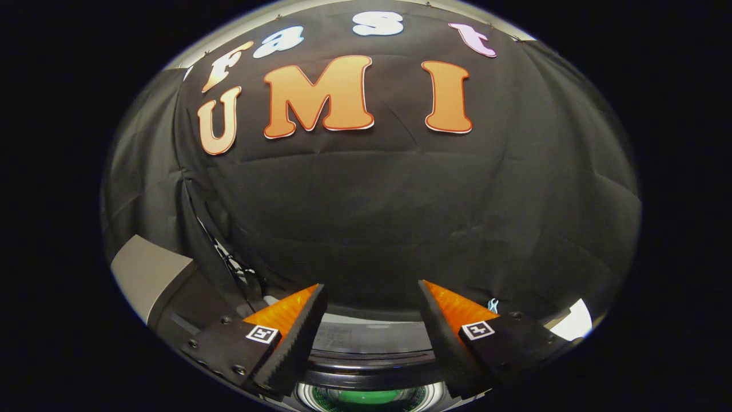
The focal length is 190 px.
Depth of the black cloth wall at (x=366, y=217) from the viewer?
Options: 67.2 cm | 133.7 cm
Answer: 67.2 cm
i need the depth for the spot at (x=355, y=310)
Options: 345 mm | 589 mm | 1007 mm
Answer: 1007 mm
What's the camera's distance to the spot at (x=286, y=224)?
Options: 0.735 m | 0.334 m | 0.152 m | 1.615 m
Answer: 0.735 m
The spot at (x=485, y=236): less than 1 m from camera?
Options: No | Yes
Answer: Yes
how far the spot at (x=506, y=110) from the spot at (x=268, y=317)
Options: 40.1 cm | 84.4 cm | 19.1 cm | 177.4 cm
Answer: 84.4 cm
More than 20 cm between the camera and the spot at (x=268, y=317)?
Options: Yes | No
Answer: No
